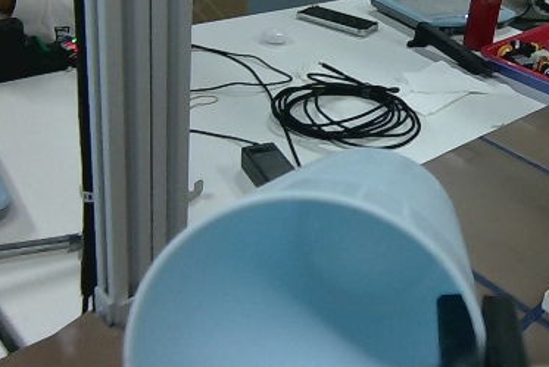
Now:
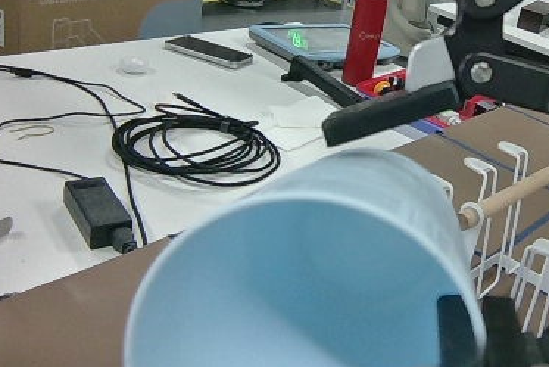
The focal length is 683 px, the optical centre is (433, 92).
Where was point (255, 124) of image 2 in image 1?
[396, 90]
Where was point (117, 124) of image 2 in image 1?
[271, 93]
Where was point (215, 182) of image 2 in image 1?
[367, 145]
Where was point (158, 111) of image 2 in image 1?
[309, 79]
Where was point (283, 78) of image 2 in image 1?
[409, 45]
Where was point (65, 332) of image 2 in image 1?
hidden
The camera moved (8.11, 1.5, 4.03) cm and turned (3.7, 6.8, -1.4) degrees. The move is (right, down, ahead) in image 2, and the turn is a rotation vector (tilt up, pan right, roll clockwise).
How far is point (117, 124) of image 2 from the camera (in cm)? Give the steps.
Same point in image 1: (271, 93)
Lens distortion: small
Without the rotation = (271, 93) rotated by (-3.7, -6.8, 1.4) degrees = (181, 133)
Shift in x = 181 − 117 = 64 px
Pixels from centre = 181 − 433 = -252 px
Depth = (focal length × move right − pixels from centre × move ahead) ÷ shift = (683 × 8.11 − (-252) × 4.03) ÷ 64 = (5539.13 − (-1015.56)) ÷ 64 = 6554.69 ÷ 64 = 102.4 cm
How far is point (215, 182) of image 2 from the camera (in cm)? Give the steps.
Same point in image 1: (367, 145)
Lens distortion: small
Without the rotation = (367, 145) rotated by (-3.7, -6.8, 1.4) degrees = (281, 188)
Shift in x = 281 − 215 = 66 px
Pixels from centre = 281 − 433 = -152 px
Depth = (focal length × move right − pixels from centre × move ahead) ÷ shift = (683 × 8.11 − (-152) × 4.03) ÷ 66 = (5539.13 − (-612.56)) ÷ 66 = 6151.69 ÷ 66 = 93.2 cm
